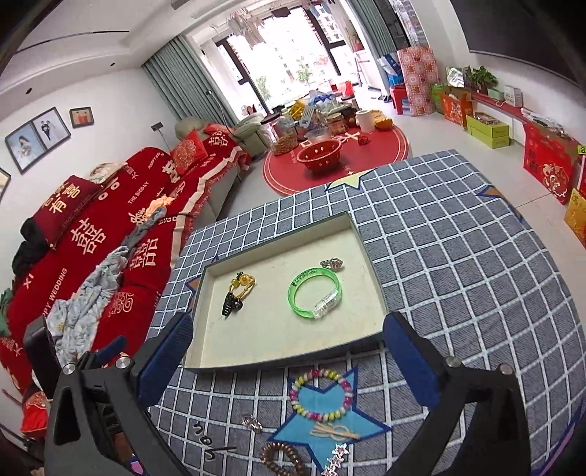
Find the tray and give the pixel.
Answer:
(361, 238)

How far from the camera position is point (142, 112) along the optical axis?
2075mm

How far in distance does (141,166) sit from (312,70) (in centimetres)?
365.5

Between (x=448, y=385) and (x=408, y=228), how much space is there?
0.305 m

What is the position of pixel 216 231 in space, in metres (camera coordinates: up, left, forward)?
(0.050, 0.188, 0.580)

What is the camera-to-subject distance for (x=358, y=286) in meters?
0.287

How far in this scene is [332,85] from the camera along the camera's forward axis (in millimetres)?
1316

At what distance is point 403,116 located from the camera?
75.65 inches

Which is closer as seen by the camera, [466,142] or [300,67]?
[466,142]

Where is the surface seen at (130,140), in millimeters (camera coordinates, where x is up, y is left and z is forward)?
(1250, 1768, 1876)

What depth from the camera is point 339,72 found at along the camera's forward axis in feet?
10.899

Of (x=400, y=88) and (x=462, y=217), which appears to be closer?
(x=462, y=217)

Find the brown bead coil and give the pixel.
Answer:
(282, 458)

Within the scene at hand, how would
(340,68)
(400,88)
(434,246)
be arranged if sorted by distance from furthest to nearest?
1. (340,68)
2. (400,88)
3. (434,246)

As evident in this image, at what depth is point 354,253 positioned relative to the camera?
0.327 metres

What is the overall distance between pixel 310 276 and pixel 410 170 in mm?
313

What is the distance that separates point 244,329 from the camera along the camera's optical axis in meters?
0.318

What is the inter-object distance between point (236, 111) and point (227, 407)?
376.0cm

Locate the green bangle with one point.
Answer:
[315,293]

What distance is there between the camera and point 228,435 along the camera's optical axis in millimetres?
209
